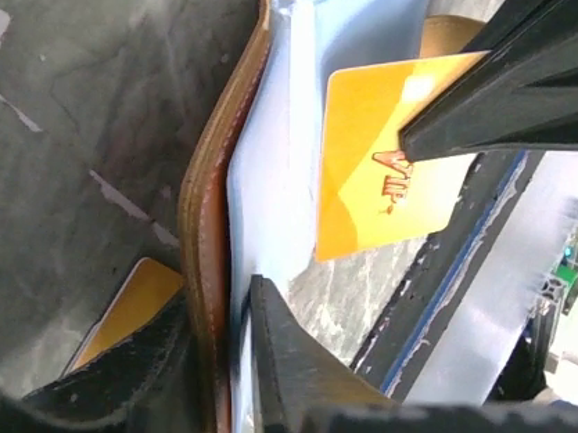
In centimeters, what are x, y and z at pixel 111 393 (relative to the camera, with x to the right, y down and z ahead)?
(-2.3, 2.3, 7.5)

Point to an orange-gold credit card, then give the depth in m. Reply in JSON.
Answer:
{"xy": [372, 159], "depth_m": 0.186}

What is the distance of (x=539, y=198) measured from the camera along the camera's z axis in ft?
1.715

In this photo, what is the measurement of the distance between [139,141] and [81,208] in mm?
20

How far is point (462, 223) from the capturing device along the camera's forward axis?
14.57 inches

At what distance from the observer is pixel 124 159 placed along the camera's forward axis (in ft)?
0.440

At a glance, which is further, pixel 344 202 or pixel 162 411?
pixel 344 202

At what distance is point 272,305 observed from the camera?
0.119 metres

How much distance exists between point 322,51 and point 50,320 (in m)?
0.097

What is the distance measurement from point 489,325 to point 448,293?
22.4cm

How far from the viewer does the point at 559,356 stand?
1043 millimetres

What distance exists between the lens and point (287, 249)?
176mm

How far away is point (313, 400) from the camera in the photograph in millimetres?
76

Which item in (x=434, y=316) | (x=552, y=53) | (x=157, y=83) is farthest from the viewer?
(x=434, y=316)

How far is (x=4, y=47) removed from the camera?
0.334 ft

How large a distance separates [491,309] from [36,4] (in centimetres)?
51.6

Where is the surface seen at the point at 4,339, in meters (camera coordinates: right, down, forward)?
(-0.062, 0.027, 0.127)

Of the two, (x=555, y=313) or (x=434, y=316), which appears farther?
(x=555, y=313)
